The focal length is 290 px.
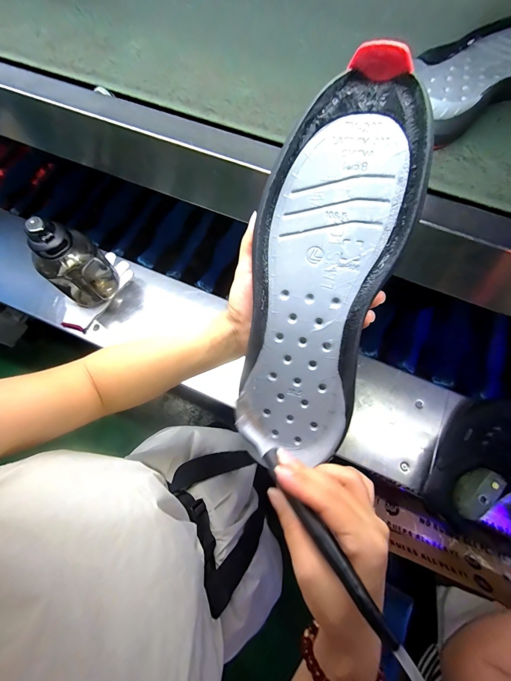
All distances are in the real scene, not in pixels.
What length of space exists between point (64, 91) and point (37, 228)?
235 millimetres

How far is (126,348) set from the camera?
297 mm

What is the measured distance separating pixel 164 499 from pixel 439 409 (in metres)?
0.604

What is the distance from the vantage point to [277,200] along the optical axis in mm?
229

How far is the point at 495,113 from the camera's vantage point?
0.342 metres

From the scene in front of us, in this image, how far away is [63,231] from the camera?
1.690ft

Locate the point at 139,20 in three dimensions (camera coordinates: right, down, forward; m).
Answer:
(-0.149, -0.411, 0.372)

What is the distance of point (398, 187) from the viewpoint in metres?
0.204

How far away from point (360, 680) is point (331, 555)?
7.8 cm

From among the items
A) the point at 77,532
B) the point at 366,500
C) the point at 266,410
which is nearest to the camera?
the point at 77,532

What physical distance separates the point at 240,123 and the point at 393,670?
1.058 m

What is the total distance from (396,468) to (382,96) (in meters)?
0.617

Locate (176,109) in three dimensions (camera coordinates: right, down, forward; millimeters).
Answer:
(-93, -272, 341)

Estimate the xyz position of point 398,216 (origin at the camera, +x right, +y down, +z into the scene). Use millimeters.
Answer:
(103, -90, 210)

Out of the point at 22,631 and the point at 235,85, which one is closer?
the point at 22,631

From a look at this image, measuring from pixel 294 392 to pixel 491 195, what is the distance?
0.988 feet

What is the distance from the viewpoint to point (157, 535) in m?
0.210

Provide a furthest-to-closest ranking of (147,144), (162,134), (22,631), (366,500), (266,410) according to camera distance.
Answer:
(147,144) → (162,134) → (266,410) → (366,500) → (22,631)

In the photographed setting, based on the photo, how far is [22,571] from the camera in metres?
0.140

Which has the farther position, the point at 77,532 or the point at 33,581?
the point at 77,532

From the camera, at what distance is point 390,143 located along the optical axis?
19.6 centimetres

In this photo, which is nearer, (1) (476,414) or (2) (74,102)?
(2) (74,102)

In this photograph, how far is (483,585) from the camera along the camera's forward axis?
0.588 m
